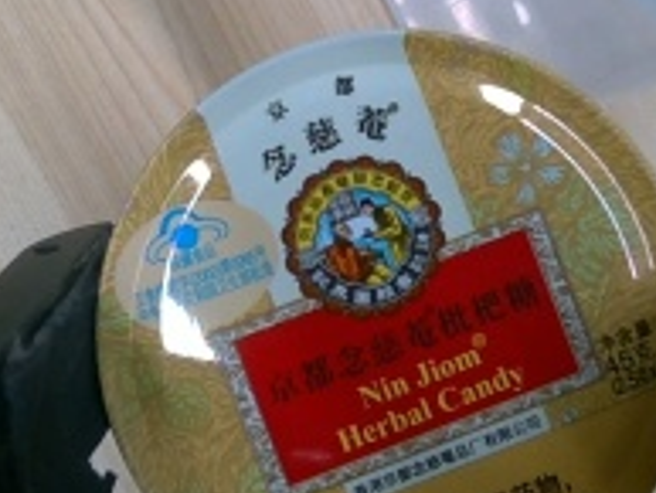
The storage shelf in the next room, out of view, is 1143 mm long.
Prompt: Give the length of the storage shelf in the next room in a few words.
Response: 1143 mm

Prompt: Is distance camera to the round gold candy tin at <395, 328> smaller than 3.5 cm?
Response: No.

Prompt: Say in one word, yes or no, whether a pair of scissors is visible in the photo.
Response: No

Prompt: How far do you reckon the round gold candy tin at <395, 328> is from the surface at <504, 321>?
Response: Around 1.1 cm.

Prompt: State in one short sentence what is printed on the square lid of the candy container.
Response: The lid is round, not square, and it has Chinese characters and the words "Nin Jiom Herbal Candy" printed on it.

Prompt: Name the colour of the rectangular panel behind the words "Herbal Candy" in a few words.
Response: Red

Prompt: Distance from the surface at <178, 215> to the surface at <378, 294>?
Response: Around 2.1 cm.

